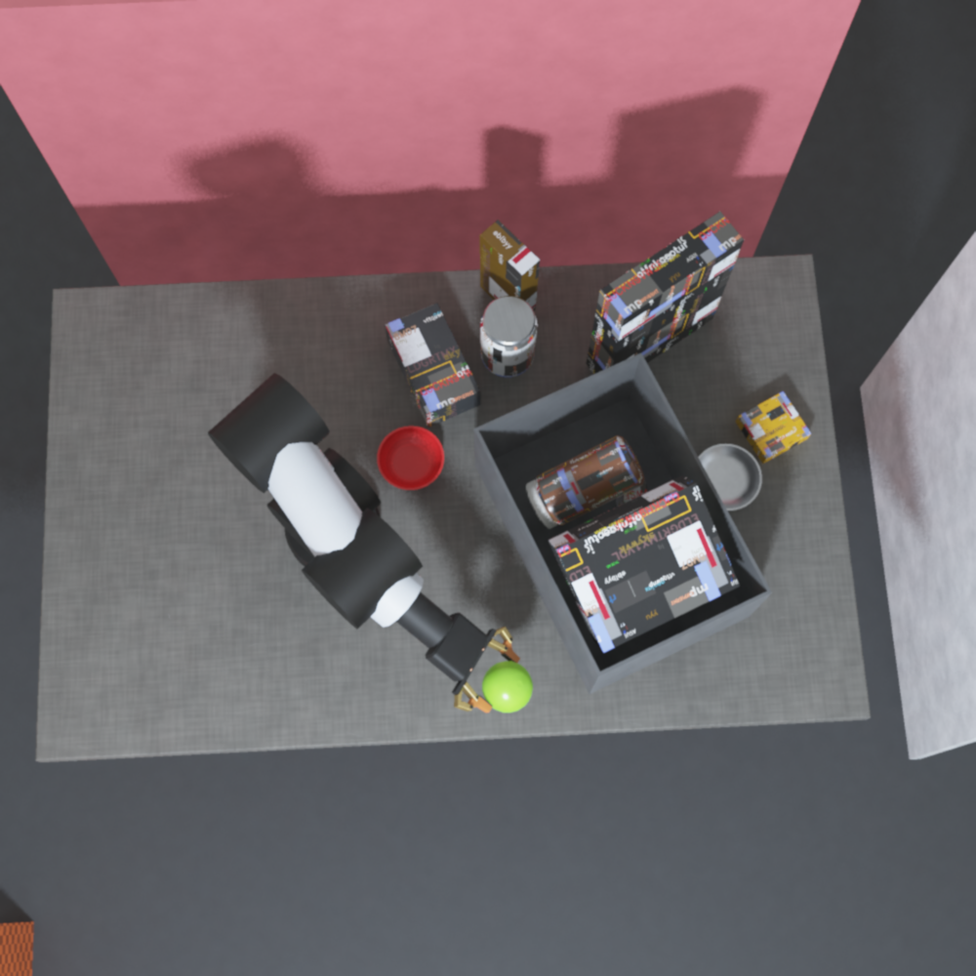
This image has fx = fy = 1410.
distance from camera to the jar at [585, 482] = 1.95 m
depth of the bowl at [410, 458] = 2.11 m
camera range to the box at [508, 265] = 2.02 m
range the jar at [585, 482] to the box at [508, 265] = 0.33 m
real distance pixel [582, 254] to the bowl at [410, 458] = 0.73 m
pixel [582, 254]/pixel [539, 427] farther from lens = pixel [582, 254]
